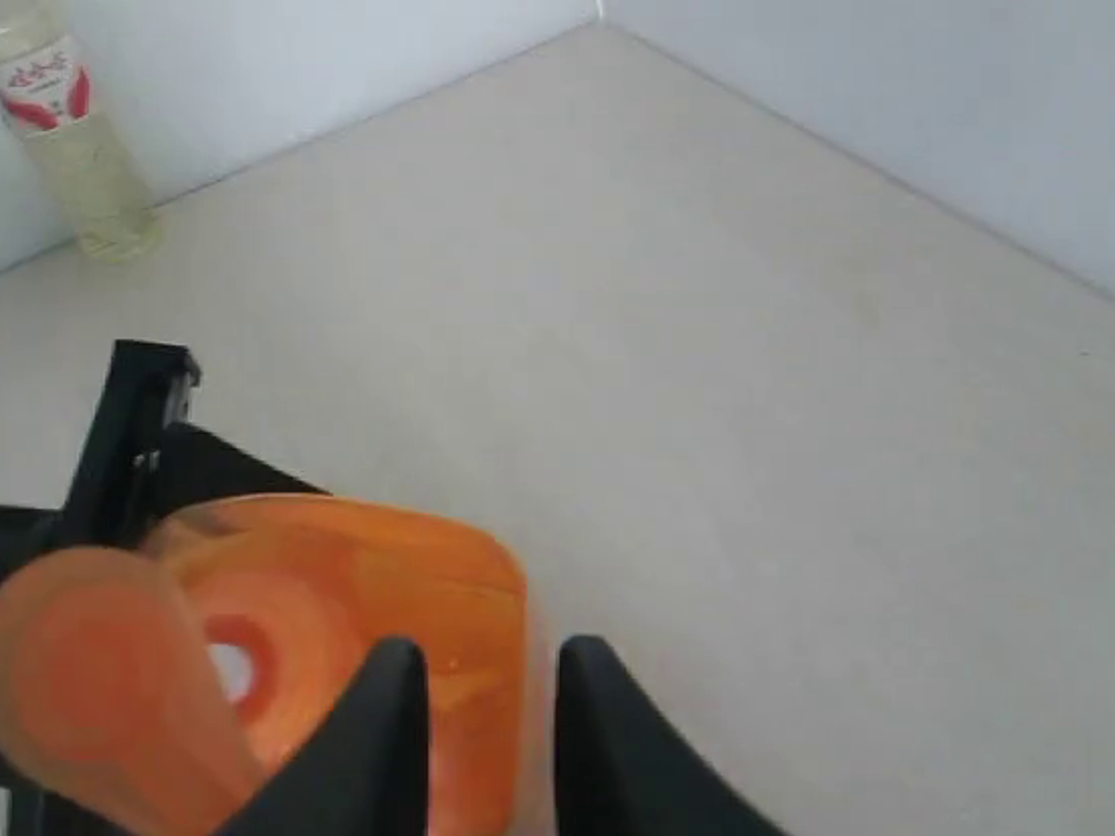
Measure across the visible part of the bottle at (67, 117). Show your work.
True size ≈ 5.2 cm
Edge pixels: (22, 139), (98, 103)
Size in pixels = √((98 - 22)² + (139 - 103)²) = 84 px
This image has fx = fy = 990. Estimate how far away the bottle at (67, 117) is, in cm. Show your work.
Depth = focal length × true size / size in pixels = 990 × 5.2 / 84 = 61.3 cm
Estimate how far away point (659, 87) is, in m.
0.739
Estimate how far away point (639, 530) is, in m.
0.459
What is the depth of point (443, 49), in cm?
76.3
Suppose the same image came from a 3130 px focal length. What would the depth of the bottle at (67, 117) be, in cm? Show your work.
Depth = focal length × true size / size in pixels = 3130 × 5.2 / 84 = 193.8 cm
